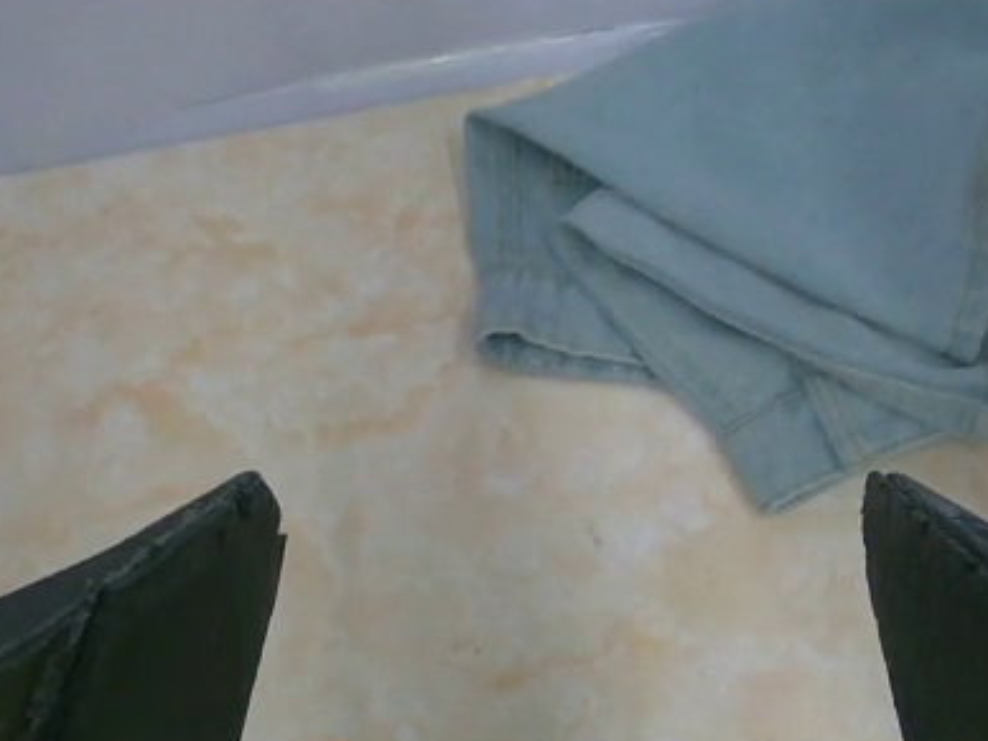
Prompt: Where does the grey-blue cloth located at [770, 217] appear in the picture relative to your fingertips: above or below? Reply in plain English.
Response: In the picture, the grey-blue cloth located at [770, 217] is above the fingertips.

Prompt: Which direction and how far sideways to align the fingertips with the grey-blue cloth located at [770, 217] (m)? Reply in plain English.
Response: The left-right offset of the grey-blue cloth located at [770, 217] with respect to the end effector is 0.089 m right.

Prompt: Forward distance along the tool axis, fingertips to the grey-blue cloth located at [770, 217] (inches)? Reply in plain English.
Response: Projected onto the approach axis, the distance from the fingertips to the grey-blue cloth located at [770, 217] comes to 10.4 in.

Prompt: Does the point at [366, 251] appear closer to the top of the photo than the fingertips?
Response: Yes.

